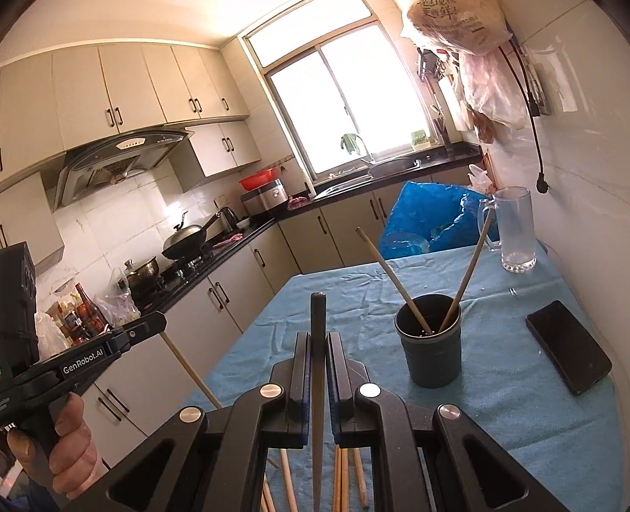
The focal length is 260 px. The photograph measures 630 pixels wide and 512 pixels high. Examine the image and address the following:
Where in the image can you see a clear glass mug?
[515,232]

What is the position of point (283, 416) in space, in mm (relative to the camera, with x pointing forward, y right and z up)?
(66, -9, -48)

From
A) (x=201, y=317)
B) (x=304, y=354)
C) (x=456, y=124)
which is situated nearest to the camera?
(x=304, y=354)

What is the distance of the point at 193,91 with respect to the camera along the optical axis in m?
1.514

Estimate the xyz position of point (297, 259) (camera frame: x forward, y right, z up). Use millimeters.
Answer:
(1954, -130, -29)

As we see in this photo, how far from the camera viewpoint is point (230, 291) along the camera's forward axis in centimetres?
135.8

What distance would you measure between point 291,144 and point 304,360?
2.262m

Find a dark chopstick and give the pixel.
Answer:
(317, 402)

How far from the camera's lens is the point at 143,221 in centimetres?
145.5

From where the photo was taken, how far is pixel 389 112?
177.7cm

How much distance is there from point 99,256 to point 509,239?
180.8 cm

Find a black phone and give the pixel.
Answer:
[568, 351]

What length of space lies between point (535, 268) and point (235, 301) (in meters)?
1.349

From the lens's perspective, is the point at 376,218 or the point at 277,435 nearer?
the point at 277,435

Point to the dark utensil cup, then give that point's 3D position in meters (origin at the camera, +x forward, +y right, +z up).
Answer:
(429, 347), at (0.250, 0.125, -0.097)

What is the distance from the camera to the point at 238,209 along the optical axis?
2201mm

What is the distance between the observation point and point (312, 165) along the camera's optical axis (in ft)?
7.408

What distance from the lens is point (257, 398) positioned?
69 mm

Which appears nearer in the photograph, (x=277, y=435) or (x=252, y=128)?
(x=277, y=435)

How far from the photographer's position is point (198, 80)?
1.569m

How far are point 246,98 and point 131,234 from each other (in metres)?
1.557
